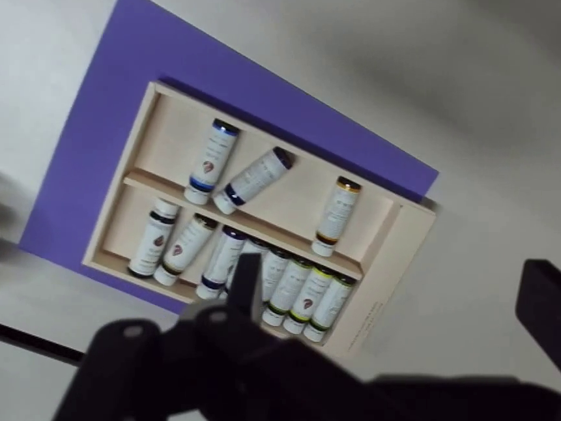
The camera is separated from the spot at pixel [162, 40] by 41.7 centimeters.
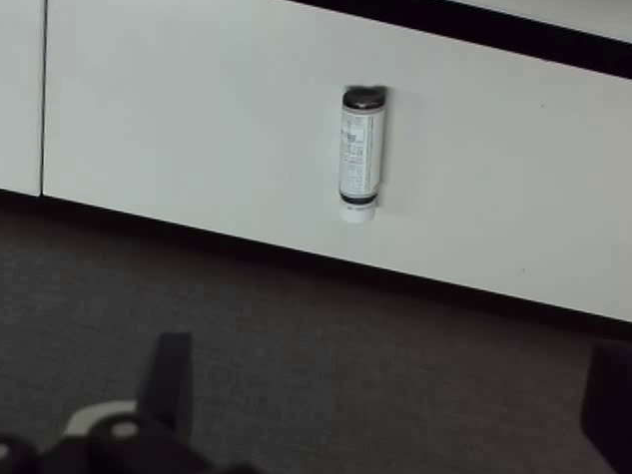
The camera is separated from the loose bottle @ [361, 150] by 42.3 centimeters.
